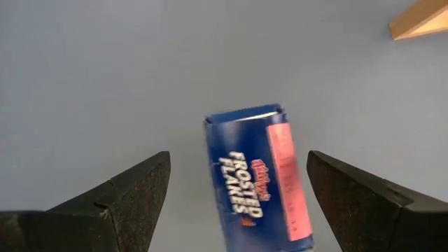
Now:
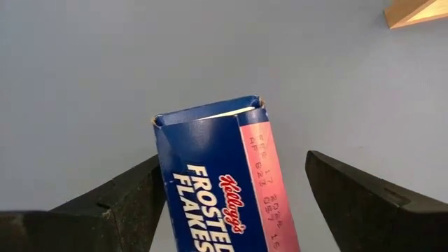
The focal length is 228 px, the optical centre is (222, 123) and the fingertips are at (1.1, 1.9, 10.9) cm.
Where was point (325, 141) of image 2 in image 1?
[329, 139]
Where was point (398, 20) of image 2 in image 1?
[401, 33]
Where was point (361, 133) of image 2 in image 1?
[362, 134]
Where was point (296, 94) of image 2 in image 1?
[307, 96]
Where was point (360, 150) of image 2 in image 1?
[360, 150]
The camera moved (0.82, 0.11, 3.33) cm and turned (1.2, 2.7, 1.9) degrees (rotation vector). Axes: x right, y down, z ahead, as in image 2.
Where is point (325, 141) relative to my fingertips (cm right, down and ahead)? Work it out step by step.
Same point in image 1: (329, 139)
Lens distortion: small
Corrected for the turn = (329, 139) rotated by (-1.2, -2.7, -1.9) degrees = (317, 140)
Disparity in x = 317 - 325 = -8 px, too small to triangulate
Estimated depth ~ 20.0 cm
Right of the camera = (x - centre x) * depth / focal length = (325 - 222) * 20.0 / 228 = 9.0 cm
Down from the camera = (y - centre y) * depth / focal length = (141 - 123) * 20.0 / 228 = 1.6 cm
From the fingertips = (right, down, depth) - fingertips = (9.0, 1.6, 20.0) - (1.1, 1.9, 10.9) = (7.9, -0.3, 9.1) cm
Between the fingers? no
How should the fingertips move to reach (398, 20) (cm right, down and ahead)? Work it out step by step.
Same point in image 1: (401, 33)
Lens distortion: small
Corrected for the turn = (401, 33) rotated by (-1.2, -2.7, -1.9) degrees = (380, 36)
Disparity in x = 380 - 398 = -18 px
Pixels from centre = 380 - 222 = 158 px
Depth = (focal length * move right - pixels from centre * move ahead) / disparity = (228 * 0.82 - 158 * 3.33) / (-18) = (186.96 - 526.14) / (-18) = -339.18 / (-18) = 18.8 cm
Right of the camera ~ 14.8 cm
Down from the camera ~ -8.6 cm
From the fingertips = (right, down, depth) - fingertips = (14.8, -8.6, 18.8) - (1.1, 1.9, 10.9) = (13.7, -10.5, 7.9) cm
Between the fingers? no
